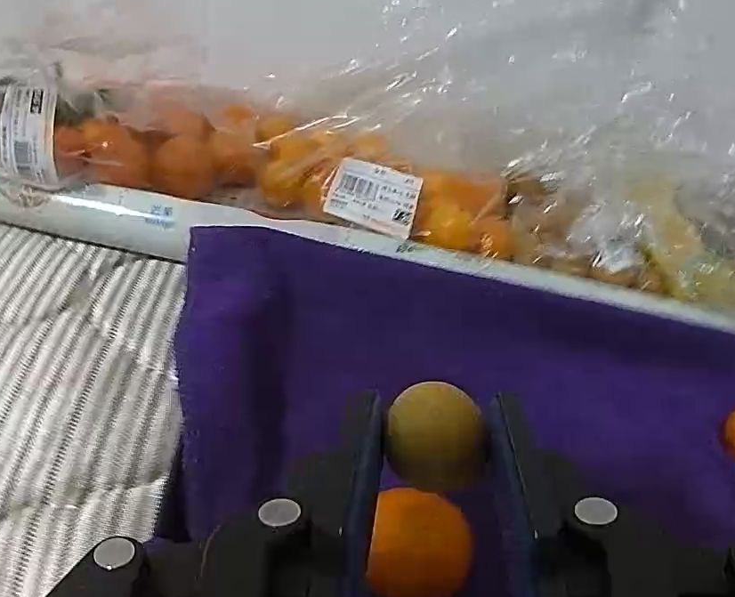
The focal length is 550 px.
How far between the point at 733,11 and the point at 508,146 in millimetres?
239

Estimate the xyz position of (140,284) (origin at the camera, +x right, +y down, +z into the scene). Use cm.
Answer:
(-11.8, -0.6, 26.6)

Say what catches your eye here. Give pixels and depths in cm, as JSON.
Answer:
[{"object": "purple cloth", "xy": [604, 364], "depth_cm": 27.2}, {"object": "round yellow-green fruit", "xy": [437, 435], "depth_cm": 11.1}]

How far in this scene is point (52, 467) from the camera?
180mm

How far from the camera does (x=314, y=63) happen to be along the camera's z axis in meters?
0.334

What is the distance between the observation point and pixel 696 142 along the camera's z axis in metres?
0.318

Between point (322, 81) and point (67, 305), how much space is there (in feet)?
0.655

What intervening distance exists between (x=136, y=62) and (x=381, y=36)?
0.154 m

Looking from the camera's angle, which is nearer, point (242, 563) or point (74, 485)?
point (242, 563)

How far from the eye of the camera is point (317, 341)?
24.4cm

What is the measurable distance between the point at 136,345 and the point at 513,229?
0.227 meters

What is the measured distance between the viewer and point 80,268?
0.264 metres

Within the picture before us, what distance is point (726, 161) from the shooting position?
12.45 inches

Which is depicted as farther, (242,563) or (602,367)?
(602,367)

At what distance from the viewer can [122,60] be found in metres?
0.287

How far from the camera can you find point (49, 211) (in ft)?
0.858

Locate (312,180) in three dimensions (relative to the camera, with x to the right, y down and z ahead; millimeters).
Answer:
(-34, -72, 329)

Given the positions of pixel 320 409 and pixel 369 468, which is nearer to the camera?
pixel 369 468
